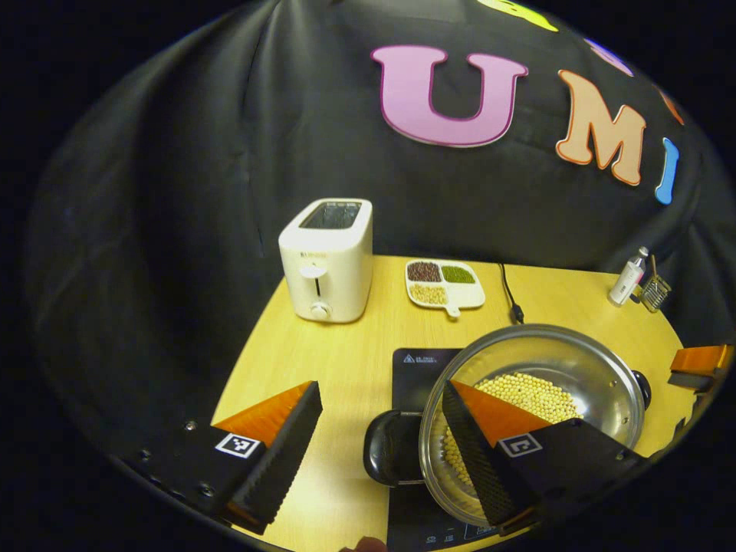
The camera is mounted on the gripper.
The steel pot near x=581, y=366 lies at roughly 0.168 meters from the camera.
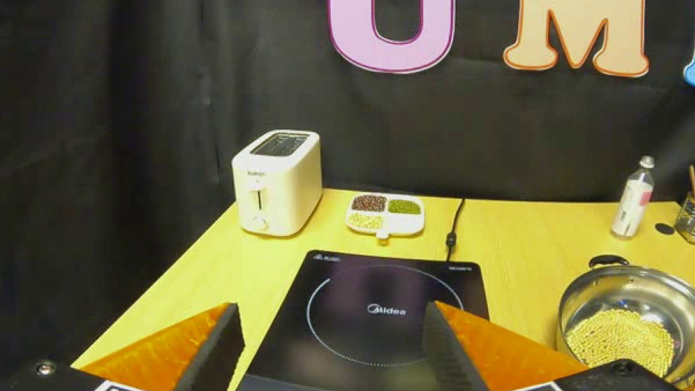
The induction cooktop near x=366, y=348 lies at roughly 0.364 meters from the camera.
